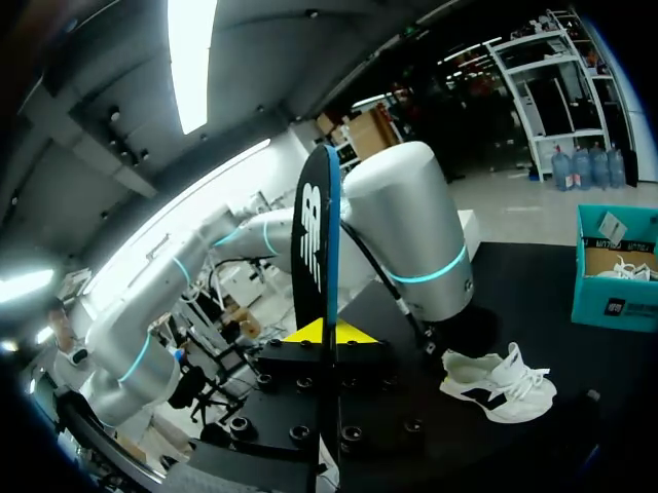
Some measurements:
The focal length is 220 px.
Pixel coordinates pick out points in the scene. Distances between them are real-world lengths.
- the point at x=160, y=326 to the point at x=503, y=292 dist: 16.1 feet
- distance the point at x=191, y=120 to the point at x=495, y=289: 8.4 feet
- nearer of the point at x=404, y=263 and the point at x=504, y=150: The point at x=404, y=263
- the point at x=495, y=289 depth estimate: 1.6 feet
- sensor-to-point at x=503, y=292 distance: 1.5 feet
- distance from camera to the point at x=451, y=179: 10.9 feet
